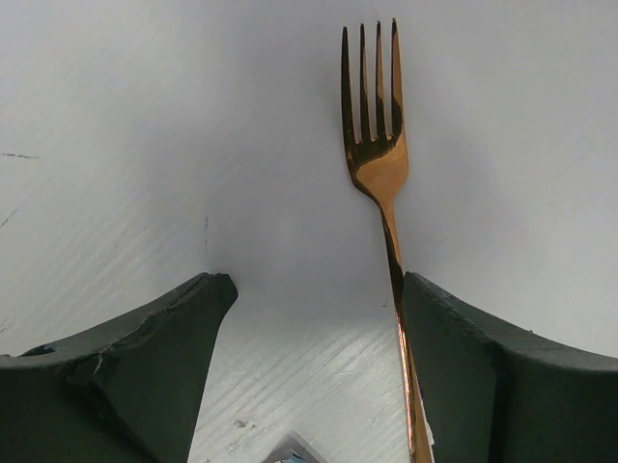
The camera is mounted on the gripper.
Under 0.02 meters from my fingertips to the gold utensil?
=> nope
